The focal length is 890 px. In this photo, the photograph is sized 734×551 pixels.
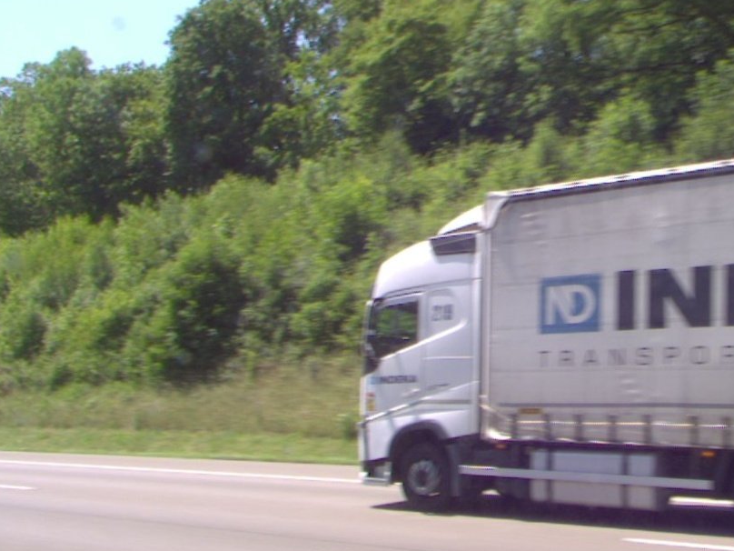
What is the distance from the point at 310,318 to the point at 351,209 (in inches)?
177

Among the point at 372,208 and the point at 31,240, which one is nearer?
the point at 372,208

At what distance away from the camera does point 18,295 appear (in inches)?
1965

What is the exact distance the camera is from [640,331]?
9.93 meters

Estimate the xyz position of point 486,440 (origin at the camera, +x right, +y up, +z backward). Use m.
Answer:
(1.51, -2.02, -11.31)

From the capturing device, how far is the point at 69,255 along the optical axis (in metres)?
49.8

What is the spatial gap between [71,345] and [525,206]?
113ft

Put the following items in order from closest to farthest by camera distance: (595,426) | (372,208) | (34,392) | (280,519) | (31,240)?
(595,426)
(280,519)
(372,208)
(34,392)
(31,240)

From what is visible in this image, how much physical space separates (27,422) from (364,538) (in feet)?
104

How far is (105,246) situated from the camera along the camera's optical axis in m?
48.2

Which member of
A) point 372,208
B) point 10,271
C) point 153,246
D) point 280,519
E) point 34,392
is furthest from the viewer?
point 10,271

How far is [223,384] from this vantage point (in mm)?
33840

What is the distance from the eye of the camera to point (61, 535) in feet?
35.0

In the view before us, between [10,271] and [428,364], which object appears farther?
[10,271]

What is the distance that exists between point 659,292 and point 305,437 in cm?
1869

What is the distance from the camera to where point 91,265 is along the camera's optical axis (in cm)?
4826

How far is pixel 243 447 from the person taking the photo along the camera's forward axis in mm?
28136

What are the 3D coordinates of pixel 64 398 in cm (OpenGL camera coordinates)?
(-1177, -485, -3881)

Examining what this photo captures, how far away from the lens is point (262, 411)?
29.7 m

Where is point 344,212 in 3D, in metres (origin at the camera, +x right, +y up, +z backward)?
(-0.69, 2.21, -34.81)

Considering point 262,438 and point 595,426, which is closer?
point 595,426

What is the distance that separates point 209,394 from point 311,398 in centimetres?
526

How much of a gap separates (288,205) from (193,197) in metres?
13.3
